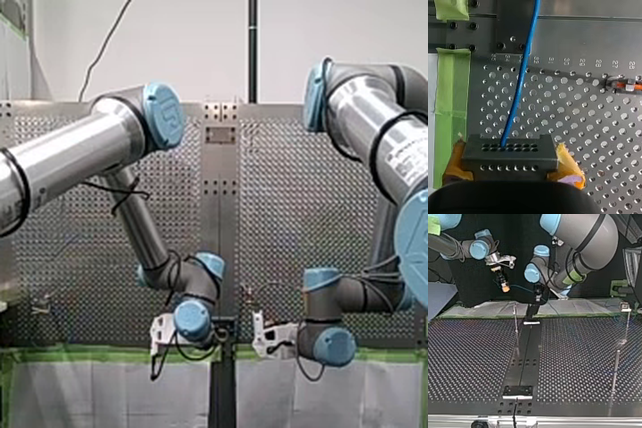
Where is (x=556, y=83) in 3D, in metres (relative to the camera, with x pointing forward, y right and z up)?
(0.367, 0.029, 0.032)

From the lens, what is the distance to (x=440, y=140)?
39.5cm

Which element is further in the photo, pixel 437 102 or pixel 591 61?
pixel 437 102

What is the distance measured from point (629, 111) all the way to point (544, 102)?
0.355 feet

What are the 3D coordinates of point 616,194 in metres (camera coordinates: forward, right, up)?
(0.373, 0.109, -0.118)

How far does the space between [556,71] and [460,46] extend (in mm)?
141

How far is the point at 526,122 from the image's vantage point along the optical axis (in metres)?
0.377

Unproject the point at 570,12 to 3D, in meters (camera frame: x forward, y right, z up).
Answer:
(0.357, 0.045, 0.121)

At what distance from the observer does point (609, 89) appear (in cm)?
35.9

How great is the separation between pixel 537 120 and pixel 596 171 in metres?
0.104

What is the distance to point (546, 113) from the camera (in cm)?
37.3

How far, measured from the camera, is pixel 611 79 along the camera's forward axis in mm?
356

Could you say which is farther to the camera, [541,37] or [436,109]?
[436,109]

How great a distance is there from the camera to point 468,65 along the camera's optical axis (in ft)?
1.244

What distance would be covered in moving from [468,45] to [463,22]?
0.107 ft

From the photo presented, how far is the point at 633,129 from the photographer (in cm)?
36.2

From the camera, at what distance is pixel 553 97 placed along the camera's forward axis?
0.370m

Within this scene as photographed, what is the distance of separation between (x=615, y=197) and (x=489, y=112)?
20.8 centimetres

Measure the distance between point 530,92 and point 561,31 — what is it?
8.9 cm

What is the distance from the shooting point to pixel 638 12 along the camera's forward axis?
349mm
